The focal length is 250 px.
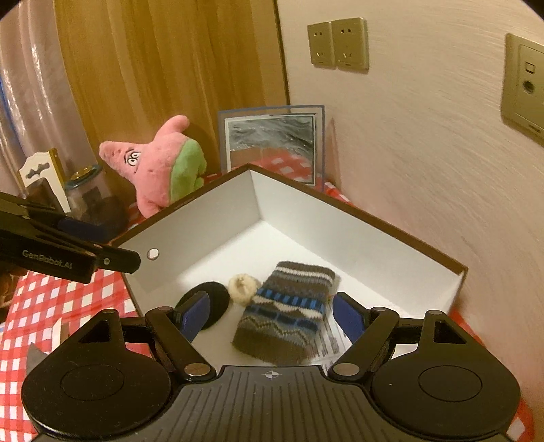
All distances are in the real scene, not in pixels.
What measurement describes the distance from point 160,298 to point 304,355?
234mm

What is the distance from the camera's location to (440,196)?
26.5 cm

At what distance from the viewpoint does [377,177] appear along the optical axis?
38.5cm

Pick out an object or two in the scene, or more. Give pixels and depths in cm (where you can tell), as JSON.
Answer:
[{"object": "white brown-rimmed cardboard box", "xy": [217, 207], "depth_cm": 38.8}, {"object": "grey-and-blue striped knitted sock", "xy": [292, 309], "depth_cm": 29.6}, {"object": "cream fluffy ring", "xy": [242, 288]}]

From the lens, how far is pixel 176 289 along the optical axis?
14.55 inches

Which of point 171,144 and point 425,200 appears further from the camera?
point 171,144

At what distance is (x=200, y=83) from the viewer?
0.48 metres

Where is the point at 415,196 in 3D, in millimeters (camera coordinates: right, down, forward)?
(201, -56, 313)

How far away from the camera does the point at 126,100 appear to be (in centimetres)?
44.2

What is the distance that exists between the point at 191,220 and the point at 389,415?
361 millimetres

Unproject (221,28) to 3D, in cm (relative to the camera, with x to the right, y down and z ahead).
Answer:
(-10.9, -45.8, 41.7)

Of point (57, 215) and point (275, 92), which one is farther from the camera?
point (275, 92)

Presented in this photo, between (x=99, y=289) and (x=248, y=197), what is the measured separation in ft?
1.08

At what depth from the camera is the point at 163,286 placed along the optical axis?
0.38 m

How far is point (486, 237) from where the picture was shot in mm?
208

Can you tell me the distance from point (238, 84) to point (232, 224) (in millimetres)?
348

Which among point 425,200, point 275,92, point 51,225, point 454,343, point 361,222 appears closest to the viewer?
point 454,343

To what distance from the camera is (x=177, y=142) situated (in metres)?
0.47
